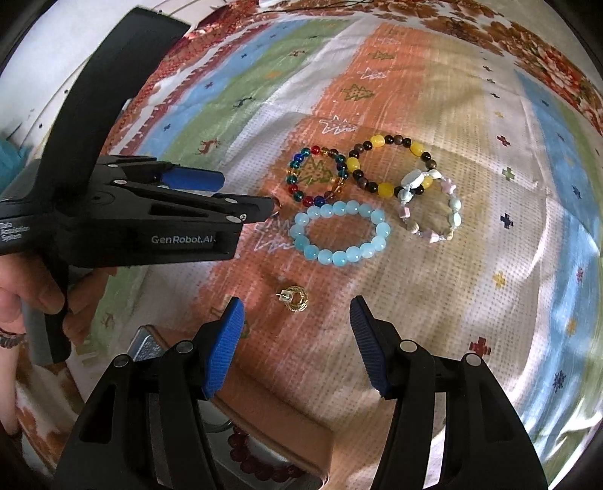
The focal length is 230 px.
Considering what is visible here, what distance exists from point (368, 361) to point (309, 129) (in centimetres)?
22.8

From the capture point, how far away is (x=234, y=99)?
0.925 ft

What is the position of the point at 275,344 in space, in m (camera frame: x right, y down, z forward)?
(-0.019, 0.074, 0.163)

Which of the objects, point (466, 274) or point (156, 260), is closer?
point (156, 260)

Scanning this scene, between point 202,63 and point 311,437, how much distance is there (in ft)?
2.208

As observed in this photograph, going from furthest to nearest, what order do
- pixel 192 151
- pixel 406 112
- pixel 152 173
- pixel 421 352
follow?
1. pixel 192 151
2. pixel 406 112
3. pixel 152 173
4. pixel 421 352

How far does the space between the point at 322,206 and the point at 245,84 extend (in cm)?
26.5

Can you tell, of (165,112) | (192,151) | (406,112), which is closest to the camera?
(406,112)

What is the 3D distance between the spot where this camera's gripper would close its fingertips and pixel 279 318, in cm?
4.8

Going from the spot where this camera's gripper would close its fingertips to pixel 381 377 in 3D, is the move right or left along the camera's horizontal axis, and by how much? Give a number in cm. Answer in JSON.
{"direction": "right", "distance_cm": 2.8}

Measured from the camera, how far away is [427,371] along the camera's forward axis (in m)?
0.062

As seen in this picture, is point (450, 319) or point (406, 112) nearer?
point (450, 319)

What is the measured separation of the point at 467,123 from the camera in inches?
7.43

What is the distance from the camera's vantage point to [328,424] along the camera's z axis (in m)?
0.133

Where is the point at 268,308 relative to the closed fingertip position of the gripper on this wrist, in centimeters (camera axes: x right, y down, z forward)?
(-2.6, 1.1, 4.7)

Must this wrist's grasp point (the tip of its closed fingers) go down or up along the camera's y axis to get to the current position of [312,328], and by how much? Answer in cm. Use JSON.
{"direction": "down", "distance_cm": 2.3}

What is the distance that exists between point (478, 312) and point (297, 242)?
15.9 centimetres

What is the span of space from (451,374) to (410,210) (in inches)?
5.58

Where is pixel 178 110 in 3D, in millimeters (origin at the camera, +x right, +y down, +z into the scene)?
(-218, -243, 318)

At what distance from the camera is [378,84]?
238mm

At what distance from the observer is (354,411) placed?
13.2 cm

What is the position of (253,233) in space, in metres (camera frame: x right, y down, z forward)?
(-0.041, -0.012, 0.199)

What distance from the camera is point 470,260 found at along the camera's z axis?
5.90 inches

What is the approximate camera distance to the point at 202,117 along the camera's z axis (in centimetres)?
28.5

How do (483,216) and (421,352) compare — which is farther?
(483,216)

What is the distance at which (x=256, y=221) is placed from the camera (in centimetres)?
15.2

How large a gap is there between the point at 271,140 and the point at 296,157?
0.143 ft
